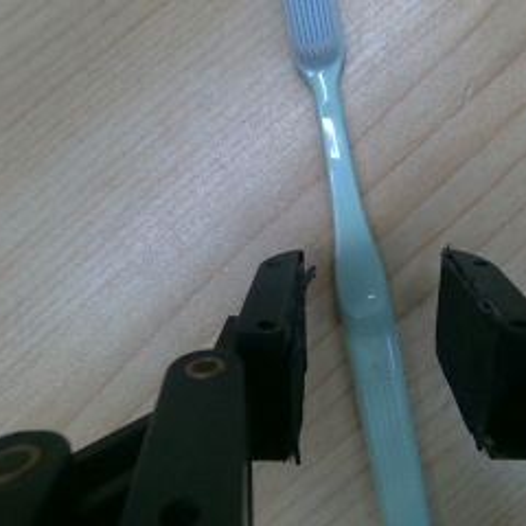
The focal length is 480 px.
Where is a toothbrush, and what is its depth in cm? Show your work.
Position in the image: (399, 454)
Endpoints: (337, 266), (378, 258)
Size in the image = sqrt((378 - 337)**2 + (266 - 258)**2) = 42 px
Real size ~ 1.0 cm
Depth = focal length * real size / size in the image = 480 * 1.0 / 42 = 11.4 cm
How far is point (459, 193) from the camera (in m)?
0.12
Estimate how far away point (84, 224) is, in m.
0.12
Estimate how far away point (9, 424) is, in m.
0.13
